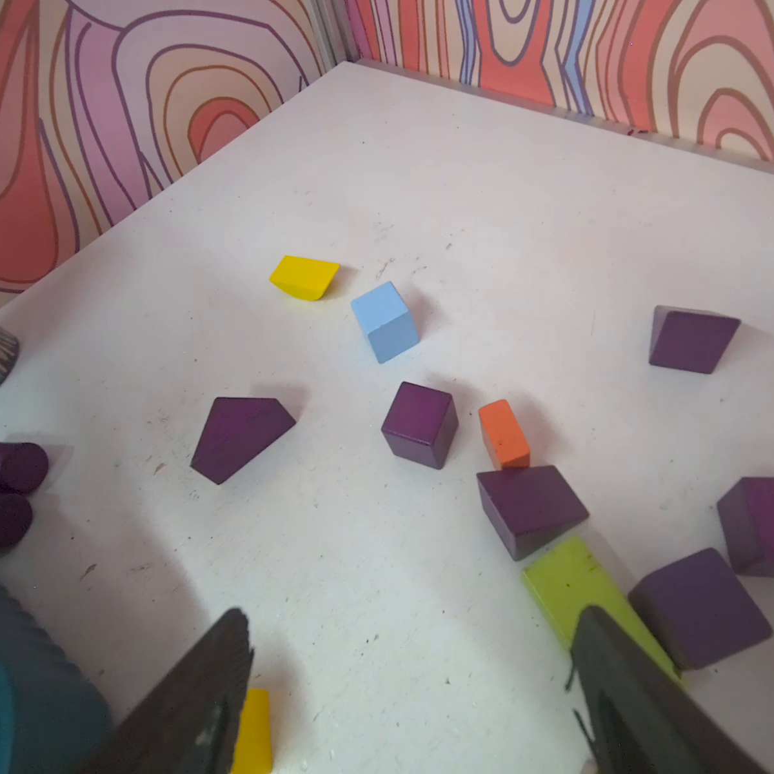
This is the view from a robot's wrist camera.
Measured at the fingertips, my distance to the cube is 13 cm.
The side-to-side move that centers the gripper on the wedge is 10 cm to the left.
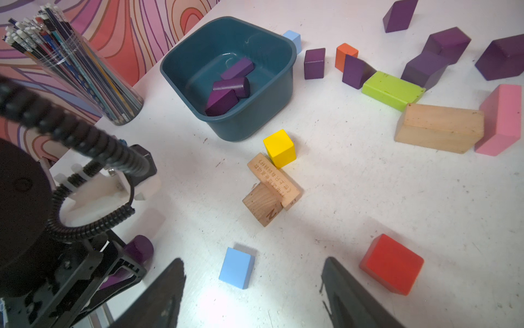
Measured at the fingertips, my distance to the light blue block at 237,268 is 11 cm.
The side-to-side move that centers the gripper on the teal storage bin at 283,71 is 4 cm to the right.
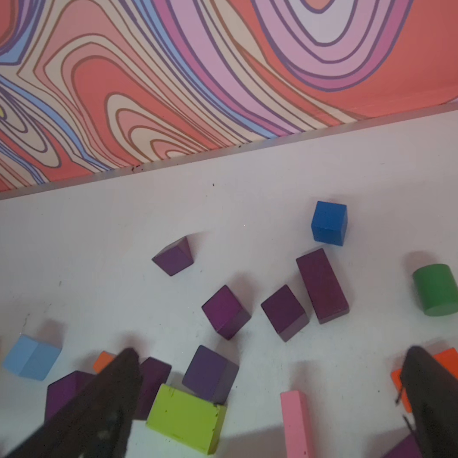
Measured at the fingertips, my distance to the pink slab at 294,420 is 15 cm.
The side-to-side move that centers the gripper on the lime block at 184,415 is 7 cm to the left.
